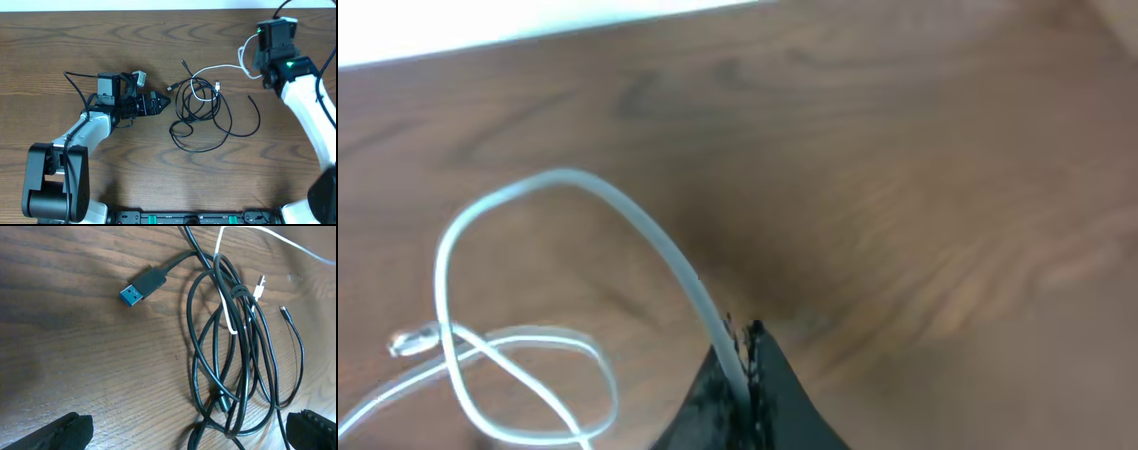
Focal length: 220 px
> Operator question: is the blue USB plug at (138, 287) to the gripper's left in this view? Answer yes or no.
yes
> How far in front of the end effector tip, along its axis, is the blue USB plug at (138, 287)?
~9.5 centimeters
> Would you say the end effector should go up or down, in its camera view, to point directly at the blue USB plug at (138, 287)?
up
